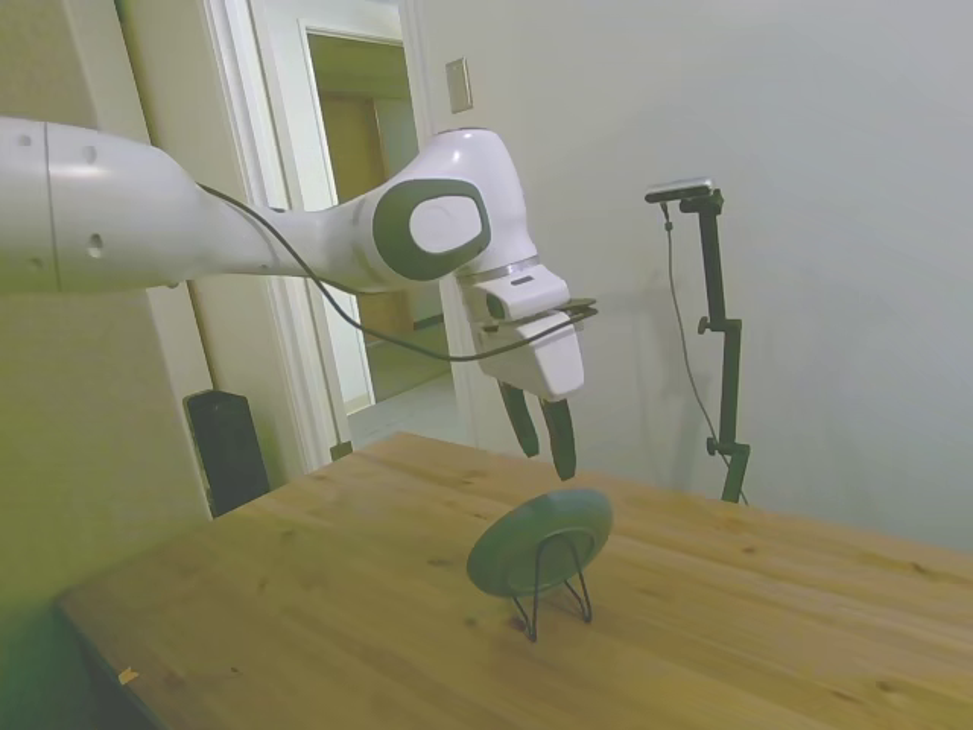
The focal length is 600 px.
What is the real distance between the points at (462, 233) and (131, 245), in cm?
24.9
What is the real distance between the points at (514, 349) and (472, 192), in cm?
15.6
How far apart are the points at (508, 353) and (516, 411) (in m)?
0.095
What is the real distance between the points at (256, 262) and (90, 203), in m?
0.176
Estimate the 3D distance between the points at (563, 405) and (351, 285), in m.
0.241
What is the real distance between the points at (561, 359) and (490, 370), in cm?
16.2
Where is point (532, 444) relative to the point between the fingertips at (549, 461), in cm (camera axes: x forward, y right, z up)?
3.6, -1.5, 1.3
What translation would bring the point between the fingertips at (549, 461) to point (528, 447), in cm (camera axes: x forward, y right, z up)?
3.4, -2.1, 1.0
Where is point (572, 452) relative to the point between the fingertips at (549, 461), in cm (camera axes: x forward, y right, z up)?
-5.0, 1.8, 1.7
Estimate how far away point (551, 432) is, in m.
0.587
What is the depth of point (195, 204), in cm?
42.3
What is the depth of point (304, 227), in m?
0.568
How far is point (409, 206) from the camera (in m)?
0.491
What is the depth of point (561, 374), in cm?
53.2
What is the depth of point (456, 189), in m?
0.513
